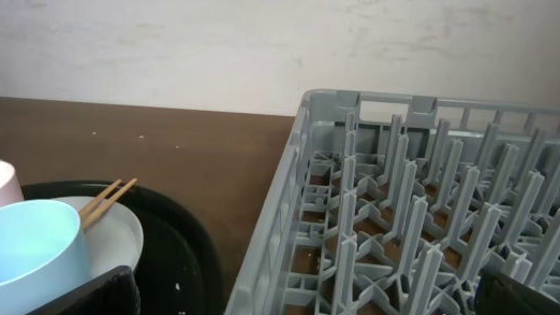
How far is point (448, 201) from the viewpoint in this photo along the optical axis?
15.09 inches

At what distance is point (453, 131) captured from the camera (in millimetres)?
442

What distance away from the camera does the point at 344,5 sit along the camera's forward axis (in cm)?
53.3

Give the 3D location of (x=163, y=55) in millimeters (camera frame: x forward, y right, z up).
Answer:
(625, -204, 179)

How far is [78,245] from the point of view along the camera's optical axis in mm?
231

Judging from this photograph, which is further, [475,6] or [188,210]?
[475,6]

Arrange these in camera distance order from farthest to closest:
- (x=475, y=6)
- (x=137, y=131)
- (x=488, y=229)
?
1. (x=137, y=131)
2. (x=475, y=6)
3. (x=488, y=229)

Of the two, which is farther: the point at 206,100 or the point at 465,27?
the point at 206,100

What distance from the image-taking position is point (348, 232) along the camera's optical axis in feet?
0.911

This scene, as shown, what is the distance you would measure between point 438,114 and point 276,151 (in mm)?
233

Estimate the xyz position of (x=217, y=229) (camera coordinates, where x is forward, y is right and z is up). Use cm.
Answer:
(37.2, -6.6, -7.6)

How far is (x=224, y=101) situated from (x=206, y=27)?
0.130 metres

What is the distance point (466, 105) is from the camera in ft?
1.378

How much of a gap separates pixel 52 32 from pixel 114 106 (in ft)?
0.527

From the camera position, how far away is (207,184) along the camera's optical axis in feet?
1.473

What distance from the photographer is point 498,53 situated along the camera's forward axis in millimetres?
524

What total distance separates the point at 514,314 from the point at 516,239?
0.298 m

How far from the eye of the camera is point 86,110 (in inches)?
26.01

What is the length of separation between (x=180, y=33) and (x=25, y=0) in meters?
0.277

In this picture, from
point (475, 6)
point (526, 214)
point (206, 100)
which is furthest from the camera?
point (206, 100)

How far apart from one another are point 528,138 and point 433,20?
224mm

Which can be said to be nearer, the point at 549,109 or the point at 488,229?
the point at 488,229

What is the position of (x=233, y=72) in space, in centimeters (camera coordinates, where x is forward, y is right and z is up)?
(61.7, -8.1, 14.8)
